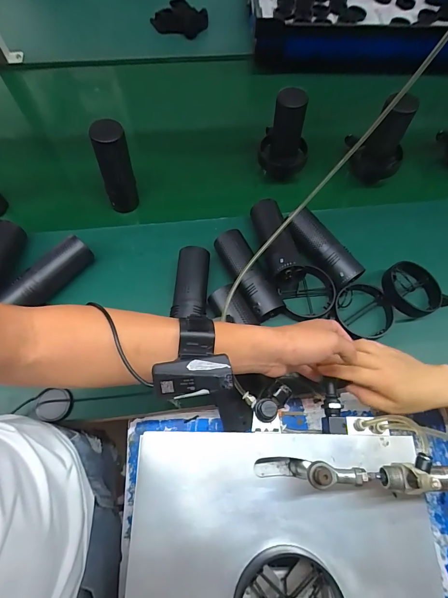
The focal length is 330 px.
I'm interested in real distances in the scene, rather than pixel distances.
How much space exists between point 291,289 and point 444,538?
418mm

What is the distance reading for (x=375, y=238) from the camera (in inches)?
25.46

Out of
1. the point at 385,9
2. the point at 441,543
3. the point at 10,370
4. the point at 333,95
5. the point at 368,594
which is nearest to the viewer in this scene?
the point at 10,370

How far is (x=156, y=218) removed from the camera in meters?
0.638

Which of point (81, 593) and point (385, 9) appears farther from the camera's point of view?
point (385, 9)

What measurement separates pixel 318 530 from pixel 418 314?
1.272 feet

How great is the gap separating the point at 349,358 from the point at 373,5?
1.191 m

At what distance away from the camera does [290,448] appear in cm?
36.0

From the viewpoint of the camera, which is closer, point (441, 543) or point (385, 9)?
point (441, 543)

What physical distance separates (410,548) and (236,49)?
111.6 centimetres

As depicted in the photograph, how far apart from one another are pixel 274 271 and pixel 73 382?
34.2 cm

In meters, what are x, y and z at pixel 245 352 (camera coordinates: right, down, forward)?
(0.022, 0.054, 0.330)

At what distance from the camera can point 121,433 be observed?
0.648 metres

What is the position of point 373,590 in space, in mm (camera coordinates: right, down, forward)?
(142, 276, 311)

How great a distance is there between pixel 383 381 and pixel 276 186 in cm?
47.1

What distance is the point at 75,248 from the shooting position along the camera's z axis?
21.52 inches

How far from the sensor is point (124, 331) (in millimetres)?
309

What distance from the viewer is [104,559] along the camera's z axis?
0.432 meters

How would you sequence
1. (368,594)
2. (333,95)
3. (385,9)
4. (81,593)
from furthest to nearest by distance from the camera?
(385,9) → (333,95) → (81,593) → (368,594)

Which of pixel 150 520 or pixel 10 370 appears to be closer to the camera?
pixel 10 370

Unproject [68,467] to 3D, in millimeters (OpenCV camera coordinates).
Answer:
(-183, 199, 387)

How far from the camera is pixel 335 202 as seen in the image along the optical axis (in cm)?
73.4

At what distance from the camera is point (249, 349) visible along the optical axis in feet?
1.083
